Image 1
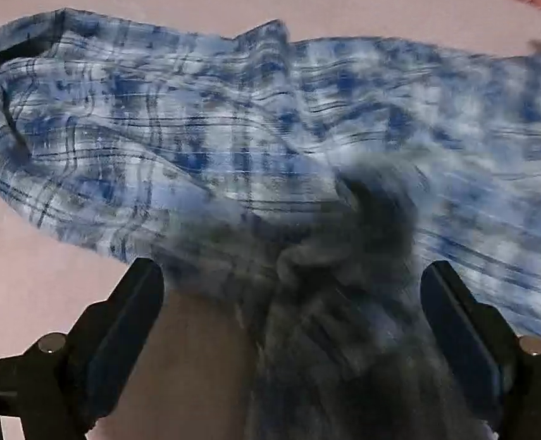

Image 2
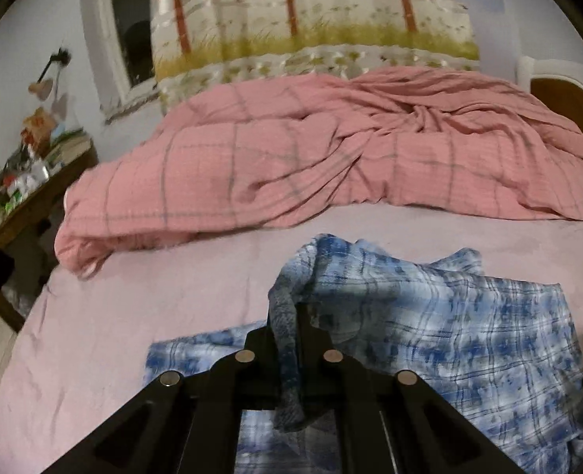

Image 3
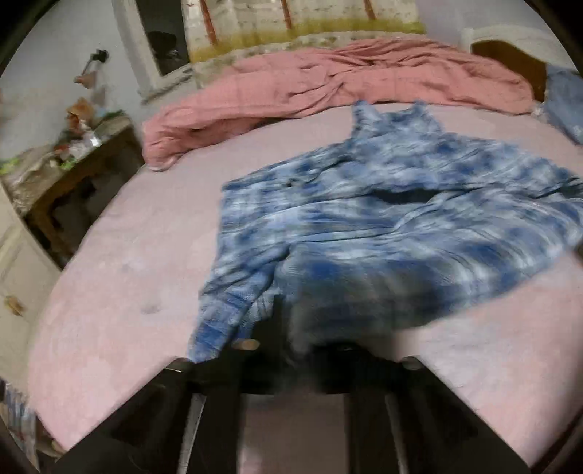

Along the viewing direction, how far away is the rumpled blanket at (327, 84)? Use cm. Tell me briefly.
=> I'd estimate 58.7 centimetres.
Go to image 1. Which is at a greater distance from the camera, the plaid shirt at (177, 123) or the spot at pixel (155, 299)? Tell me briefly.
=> Probably the plaid shirt at (177, 123).
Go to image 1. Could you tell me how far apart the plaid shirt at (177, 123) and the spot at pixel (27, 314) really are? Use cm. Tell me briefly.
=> Estimated: 12.8 centimetres.
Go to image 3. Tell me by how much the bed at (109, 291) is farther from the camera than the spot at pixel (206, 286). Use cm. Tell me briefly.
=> Approximately 3.7 centimetres.
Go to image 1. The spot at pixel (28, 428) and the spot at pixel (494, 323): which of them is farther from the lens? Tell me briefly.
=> the spot at pixel (494, 323)
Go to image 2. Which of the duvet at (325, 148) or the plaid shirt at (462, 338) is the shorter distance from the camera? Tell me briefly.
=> It's the plaid shirt.
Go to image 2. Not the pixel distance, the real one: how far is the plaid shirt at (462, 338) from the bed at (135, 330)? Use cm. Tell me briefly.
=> About 39.6 centimetres, straight-line.
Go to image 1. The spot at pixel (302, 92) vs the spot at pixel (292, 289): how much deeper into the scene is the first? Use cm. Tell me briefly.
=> About 6.9 centimetres.
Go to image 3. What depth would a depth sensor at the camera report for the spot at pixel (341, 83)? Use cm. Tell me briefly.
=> I'd estimate 58.4 centimetres.
